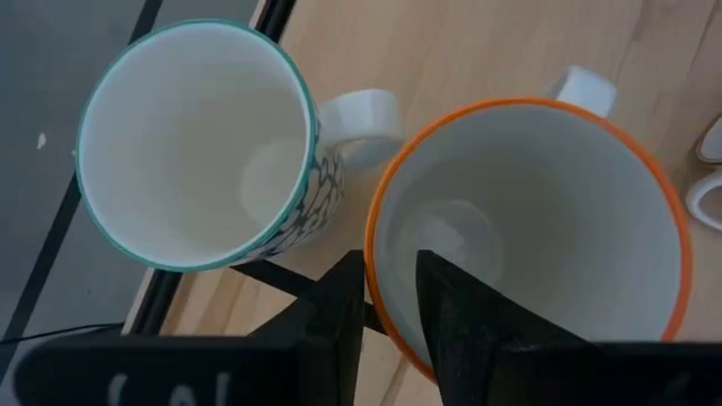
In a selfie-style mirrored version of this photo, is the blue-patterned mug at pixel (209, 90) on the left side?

no

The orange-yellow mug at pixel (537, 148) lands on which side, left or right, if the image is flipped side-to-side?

left

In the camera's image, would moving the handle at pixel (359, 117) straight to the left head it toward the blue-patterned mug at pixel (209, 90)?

yes

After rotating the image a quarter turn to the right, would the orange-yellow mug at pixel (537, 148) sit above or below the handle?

below

